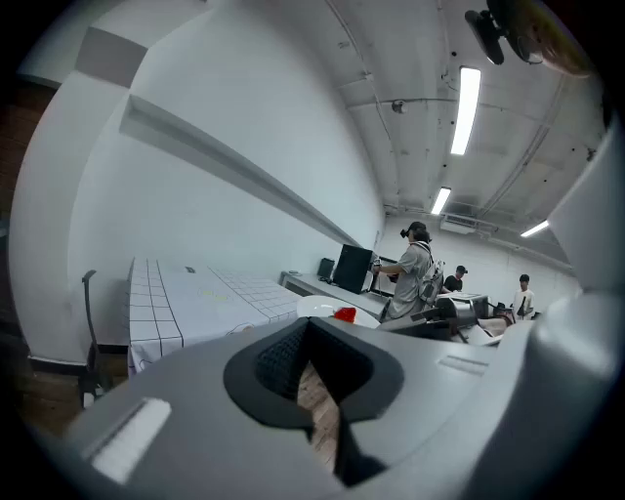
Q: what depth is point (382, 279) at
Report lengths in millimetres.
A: 1743 mm
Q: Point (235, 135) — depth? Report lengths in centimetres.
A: 75.2 cm
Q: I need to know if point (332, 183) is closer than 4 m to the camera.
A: yes
